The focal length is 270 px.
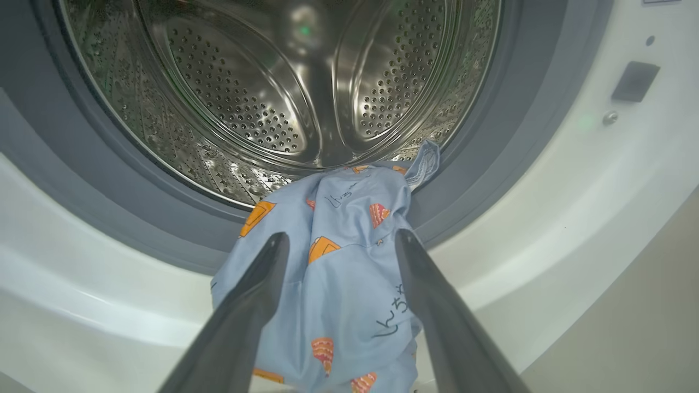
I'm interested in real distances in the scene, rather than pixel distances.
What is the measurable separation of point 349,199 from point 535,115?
0.427 feet

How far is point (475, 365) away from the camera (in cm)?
5.4

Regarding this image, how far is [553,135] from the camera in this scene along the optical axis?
16.7cm

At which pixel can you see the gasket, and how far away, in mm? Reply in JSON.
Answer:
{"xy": [109, 180], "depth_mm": 173}

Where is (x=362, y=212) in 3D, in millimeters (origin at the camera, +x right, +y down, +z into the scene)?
(9, 16, 195)

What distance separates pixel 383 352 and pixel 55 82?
0.255 meters

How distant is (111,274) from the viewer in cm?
19.2

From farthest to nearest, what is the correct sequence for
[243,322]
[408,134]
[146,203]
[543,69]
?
[408,134] > [146,203] > [543,69] > [243,322]

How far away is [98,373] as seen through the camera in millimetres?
232

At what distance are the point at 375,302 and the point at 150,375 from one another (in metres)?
0.244

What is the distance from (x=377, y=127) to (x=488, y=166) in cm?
33.0

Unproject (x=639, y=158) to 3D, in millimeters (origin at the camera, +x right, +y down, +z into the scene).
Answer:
(192, -21, 171)

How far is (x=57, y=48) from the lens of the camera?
0.155 metres

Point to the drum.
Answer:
(262,93)

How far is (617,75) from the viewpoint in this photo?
0.148 meters

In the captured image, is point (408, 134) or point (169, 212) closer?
point (169, 212)

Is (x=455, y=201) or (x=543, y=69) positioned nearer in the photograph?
(x=543, y=69)

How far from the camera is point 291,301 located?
173 mm

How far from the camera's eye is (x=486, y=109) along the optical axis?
0.608 ft
